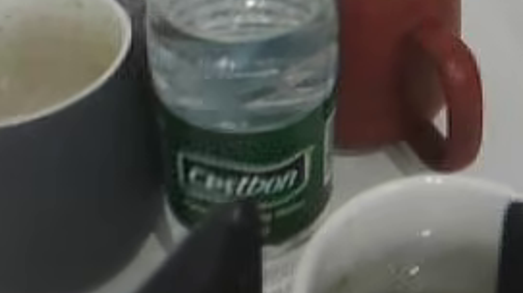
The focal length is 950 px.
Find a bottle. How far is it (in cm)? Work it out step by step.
Position in the image: (244, 24)
Opposite edges: (147, 23), (336, 23)
Size in pixels = 336 - 147 = 189 px
Real size ≈ 5.6 cm
Distance = focal length · real size / size in pixels = 950 · 5.6 / 189 = 28.1 cm
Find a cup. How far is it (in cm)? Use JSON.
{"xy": [16, 172], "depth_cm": 28.4}
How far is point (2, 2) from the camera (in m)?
0.335
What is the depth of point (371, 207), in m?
0.256
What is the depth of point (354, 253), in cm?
26.0
